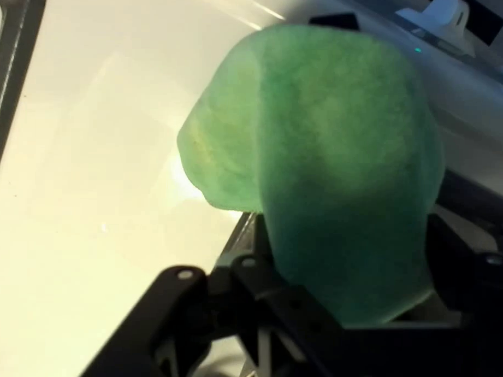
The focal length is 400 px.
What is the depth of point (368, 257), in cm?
13.3
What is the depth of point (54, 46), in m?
0.211
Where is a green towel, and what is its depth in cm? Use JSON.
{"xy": [309, 144], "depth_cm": 12.7}
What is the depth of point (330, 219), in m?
0.130
